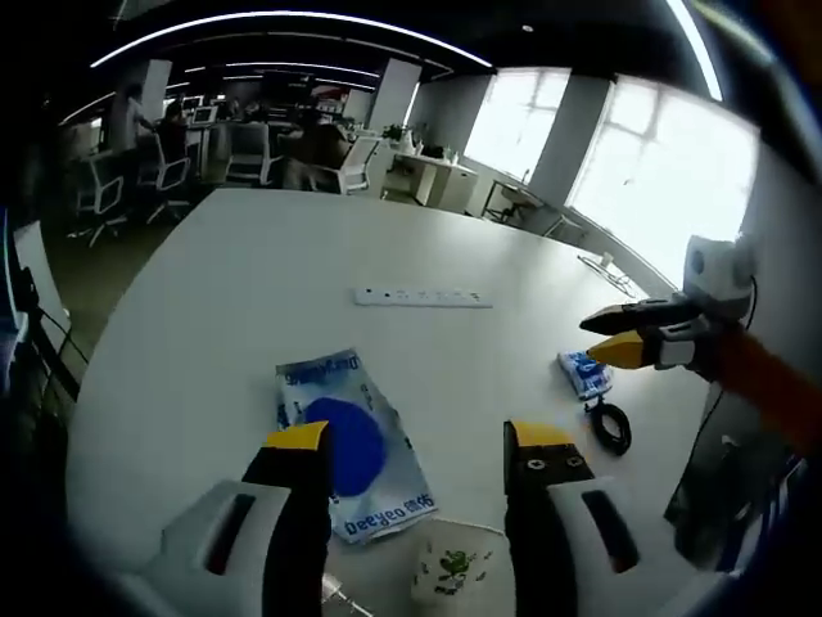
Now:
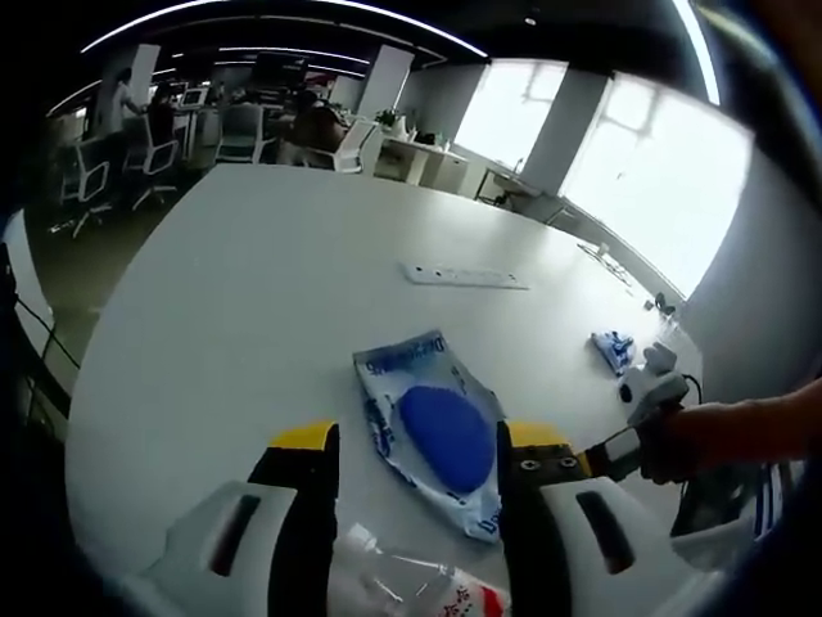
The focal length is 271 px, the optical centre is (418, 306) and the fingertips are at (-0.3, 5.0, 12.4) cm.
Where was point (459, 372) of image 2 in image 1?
[368, 389]
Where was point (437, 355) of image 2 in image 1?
[350, 372]
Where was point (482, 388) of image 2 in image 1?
[387, 405]
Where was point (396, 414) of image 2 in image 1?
[300, 419]
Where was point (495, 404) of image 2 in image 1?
[395, 420]
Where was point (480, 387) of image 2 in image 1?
[386, 404]
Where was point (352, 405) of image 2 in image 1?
[273, 410]
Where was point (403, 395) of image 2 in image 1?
[311, 404]
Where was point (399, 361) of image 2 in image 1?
[313, 374]
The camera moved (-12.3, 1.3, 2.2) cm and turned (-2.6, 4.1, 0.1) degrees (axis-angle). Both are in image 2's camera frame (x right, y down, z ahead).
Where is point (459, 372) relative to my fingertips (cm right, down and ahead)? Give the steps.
In image 1: (368, 389)
Lens distortion: small
With the camera's turn undone = (368, 389) rotated by (2.6, -4.1, -0.1) degrees = (349, 377)
Disparity in x = 349 - 459 = -110 px
Pixels from centre = 349 - 418 = -69 px
Depth = (focal length × move right - pixels from centre × move ahead) / disparity = (271 × (-12.3) - (-69) × 2.2) / (-110) = (-3333.3 - (-151.8)) / (-110) = -3181.5 / (-110) = 28.9 cm
Right of the camera ≈ 4.5 cm
Down from the camera ≈ 7.3 cm
Offset = (right, down, depth) - fingertips = (4.5, 7.3, 28.9) - (-0.3, 5.0, 12.4) = (4.8, 2.3, 16.5) cm
If I closed now, would that point be between the fingertips? no
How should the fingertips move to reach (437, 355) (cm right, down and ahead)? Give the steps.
In image 1: (350, 372)
Lens distortion: small
With the camera's turn undone = (350, 372) rotated by (2.6, -4.1, -0.1) degrees = (330, 360)
Disparity in x = 330 - 437 = -107 px
Pixels from centre = 330 - 418 = -88 px
Depth = (focal length × move right - pixels from centre × move ahead) / disparity = (271 × (-12.3) - (-88) × 2.2) / (-107) = (-3333.3 - (-193.6)) / (-107) = -3139.7 / (-107) = 29.3 cm
Right of the camera = (x - centre x) × depth / focal length = (437 - 418) × 29.3 / 271 = 2.1 cm
Down from the camera = (y - centre y) × depth / focal length = (355 - 306) × 29.3 / 271 = 5.3 cm
Offset = (right, down, depth) - fingertips = (2.1, 5.3, 29.3) - (-0.3, 5.0, 12.4) = (2.4, 0.3, 16.9) cm
If I closed now, would that point be between the fingertips? no
